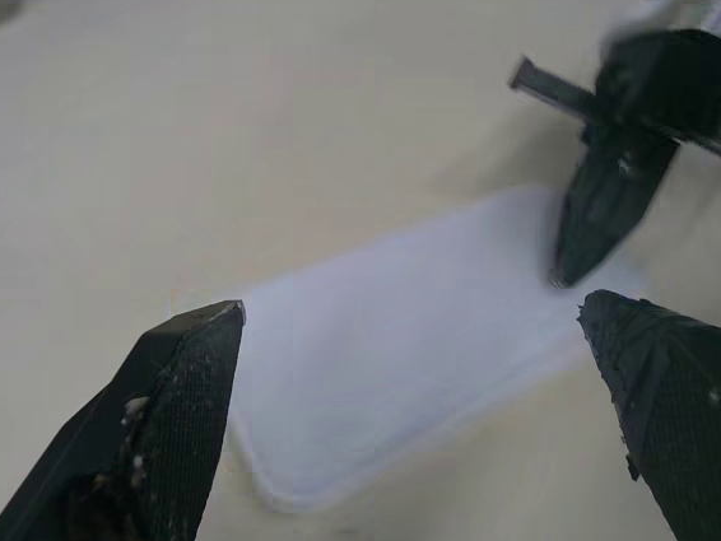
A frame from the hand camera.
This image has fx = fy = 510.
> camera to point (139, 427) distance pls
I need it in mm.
approximately 62 millimeters
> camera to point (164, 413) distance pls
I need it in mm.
approximately 67 millimeters
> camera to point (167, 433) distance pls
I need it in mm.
approximately 68 millimeters
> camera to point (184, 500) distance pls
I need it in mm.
approximately 71 millimeters
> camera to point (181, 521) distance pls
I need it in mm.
approximately 70 millimeters
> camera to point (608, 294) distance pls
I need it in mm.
approximately 96 millimeters
